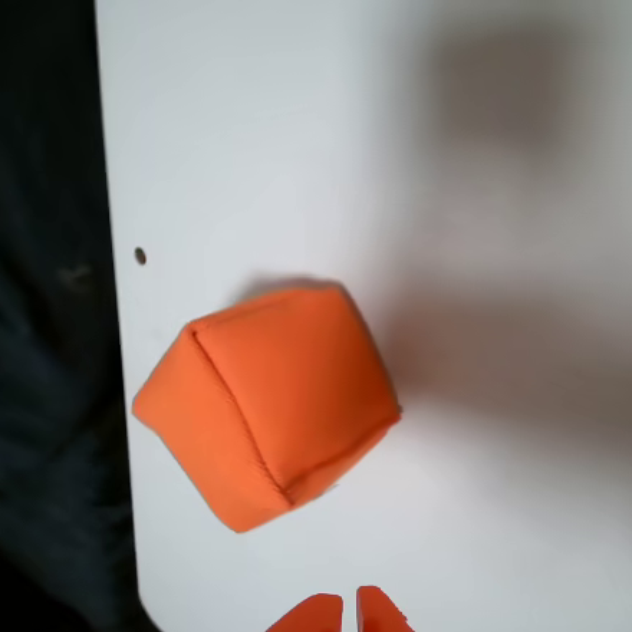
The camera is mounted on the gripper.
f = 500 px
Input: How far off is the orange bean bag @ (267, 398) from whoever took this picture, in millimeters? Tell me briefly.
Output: In this image, the depth of the orange bean bag @ (267, 398) is roughly 136 millimeters.
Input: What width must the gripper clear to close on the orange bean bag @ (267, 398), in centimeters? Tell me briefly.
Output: Measured across, the orange bean bag @ (267, 398) comes to 7.5 centimeters.
